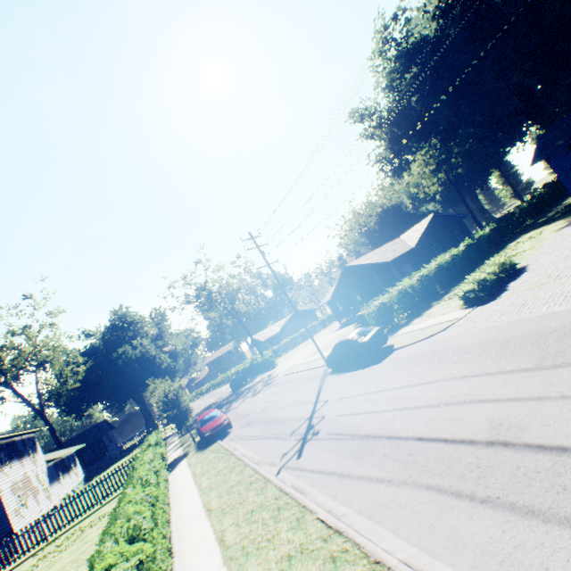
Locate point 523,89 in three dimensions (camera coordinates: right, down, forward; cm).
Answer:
(2923, -2407, 3509)

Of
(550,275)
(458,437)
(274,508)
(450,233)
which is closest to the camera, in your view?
(458,437)

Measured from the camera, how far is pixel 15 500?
22.2 metres

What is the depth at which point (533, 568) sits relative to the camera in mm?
3293

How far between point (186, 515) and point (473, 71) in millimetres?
47678

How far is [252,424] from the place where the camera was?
681 inches

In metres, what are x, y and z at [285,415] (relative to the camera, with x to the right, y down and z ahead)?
(-0.02, 6.85, 15.05)

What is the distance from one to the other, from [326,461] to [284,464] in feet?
6.82

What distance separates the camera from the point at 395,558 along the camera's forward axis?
4.34 meters

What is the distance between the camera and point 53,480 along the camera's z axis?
29234 mm

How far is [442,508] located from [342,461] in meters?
3.40

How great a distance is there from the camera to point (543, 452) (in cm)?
459

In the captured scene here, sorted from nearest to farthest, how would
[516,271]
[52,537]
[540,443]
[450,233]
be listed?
[540,443] → [516,271] → [52,537] → [450,233]

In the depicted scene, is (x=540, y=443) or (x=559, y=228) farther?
(x=559, y=228)

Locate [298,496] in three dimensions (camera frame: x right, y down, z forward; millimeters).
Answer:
(322, 5254, 7109)

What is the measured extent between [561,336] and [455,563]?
21.4ft

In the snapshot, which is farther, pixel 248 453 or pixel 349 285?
pixel 349 285

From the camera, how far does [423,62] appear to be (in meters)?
35.7

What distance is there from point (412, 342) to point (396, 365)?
2294 mm

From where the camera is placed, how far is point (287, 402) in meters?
17.3

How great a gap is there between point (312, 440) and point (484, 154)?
80.1m

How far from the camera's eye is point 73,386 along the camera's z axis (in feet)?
154

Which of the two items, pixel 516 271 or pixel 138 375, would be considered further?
pixel 138 375
